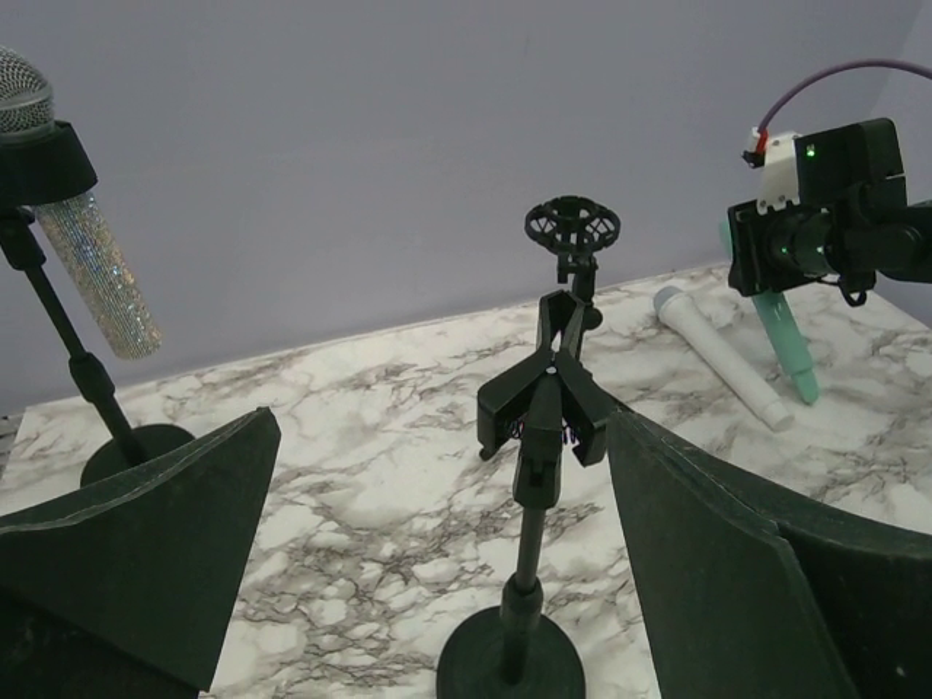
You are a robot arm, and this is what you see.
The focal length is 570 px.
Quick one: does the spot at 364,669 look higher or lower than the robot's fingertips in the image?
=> lower
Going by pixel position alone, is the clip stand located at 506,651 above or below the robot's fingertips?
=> below
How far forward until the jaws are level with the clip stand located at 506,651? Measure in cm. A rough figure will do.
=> 1 cm
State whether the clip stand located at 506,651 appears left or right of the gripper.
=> right
